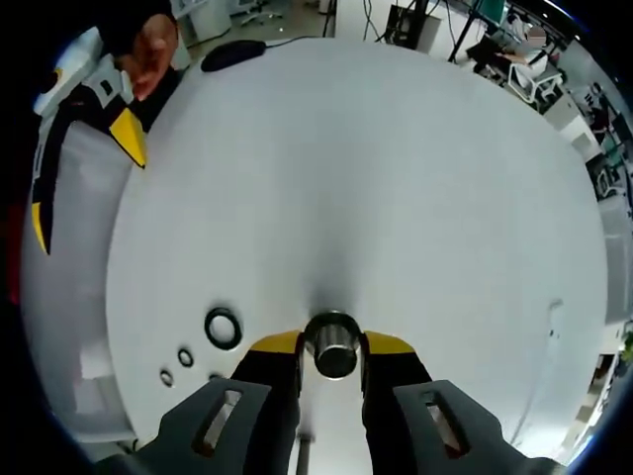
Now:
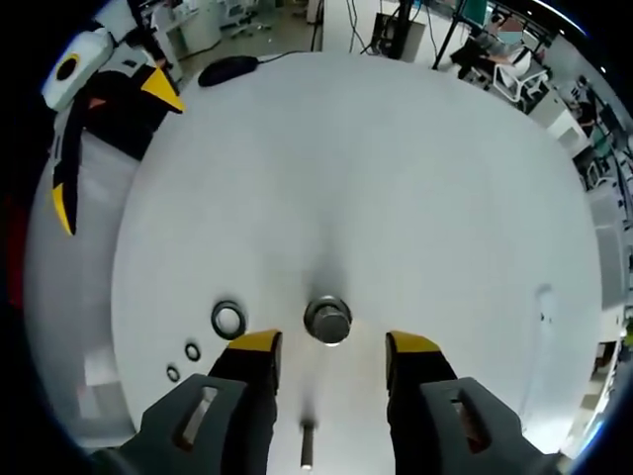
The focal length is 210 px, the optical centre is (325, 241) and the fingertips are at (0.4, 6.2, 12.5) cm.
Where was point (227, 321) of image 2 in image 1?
[221, 329]
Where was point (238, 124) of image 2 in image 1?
[242, 111]
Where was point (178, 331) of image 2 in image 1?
[171, 335]
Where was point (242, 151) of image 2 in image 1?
[245, 142]
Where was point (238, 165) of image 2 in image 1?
[240, 157]
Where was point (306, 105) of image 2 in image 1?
[315, 93]
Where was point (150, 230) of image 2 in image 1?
[146, 226]
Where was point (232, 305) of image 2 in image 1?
[227, 312]
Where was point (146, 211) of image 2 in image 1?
[143, 206]
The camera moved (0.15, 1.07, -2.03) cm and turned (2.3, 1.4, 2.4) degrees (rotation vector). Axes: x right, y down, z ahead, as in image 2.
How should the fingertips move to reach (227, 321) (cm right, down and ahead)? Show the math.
Match in image 1: (221, 329)
Lens distortion: too large to triangulate
Depth ≈ 16.1 cm
Right of the camera ≈ -8.6 cm
Down from the camera ≈ 7.0 cm
From the fingertips = (right, down, depth) − fingertips = (-8.6, 7.0, 16.1) − (0.4, 6.2, 12.5) = (-9.0, 0.8, 3.6) cm
Would closing now pinch that exact spot? no
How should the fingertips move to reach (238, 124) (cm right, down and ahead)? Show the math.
Match in image 1: (242, 111)
Lens distortion: too large to triangulate
Depth ≈ 22.2 cm
Right of the camera ≈ -11.0 cm
Down from the camera ≈ -15.0 cm
From the fingertips = (right, down, depth) − fingertips = (-11.0, -15.0, 22.2) − (0.4, 6.2, 12.5) = (-11.4, -21.2, 9.7) cm
Would closing now pinch that exact spot? no
